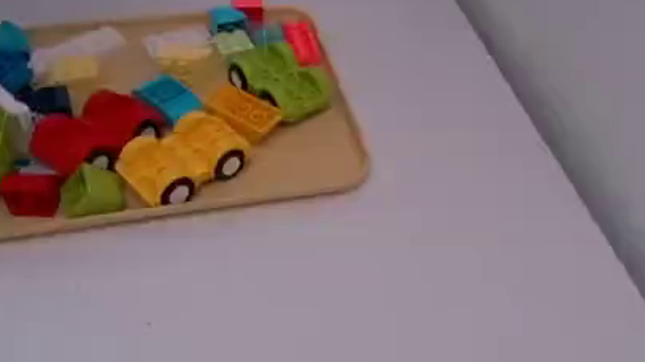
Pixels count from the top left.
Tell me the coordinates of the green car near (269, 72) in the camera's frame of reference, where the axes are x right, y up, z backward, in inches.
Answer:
(-2.8, 4.2, -22.3)
